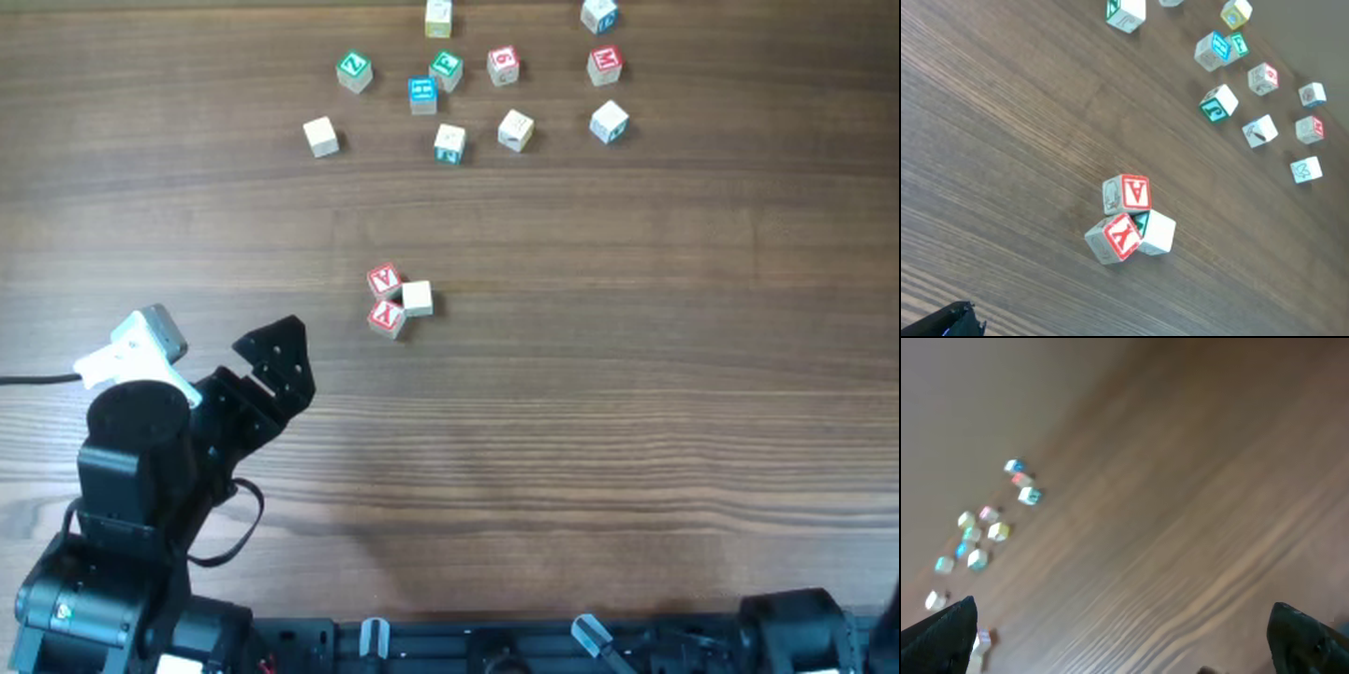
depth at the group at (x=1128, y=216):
330 mm
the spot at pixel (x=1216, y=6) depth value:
546 mm
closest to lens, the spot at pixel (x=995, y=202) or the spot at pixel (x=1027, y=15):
The spot at pixel (x=995, y=202)
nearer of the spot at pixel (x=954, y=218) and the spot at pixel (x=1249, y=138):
The spot at pixel (x=954, y=218)
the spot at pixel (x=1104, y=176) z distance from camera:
364 mm
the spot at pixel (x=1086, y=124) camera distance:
370 mm
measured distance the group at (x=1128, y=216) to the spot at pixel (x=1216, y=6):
361 mm
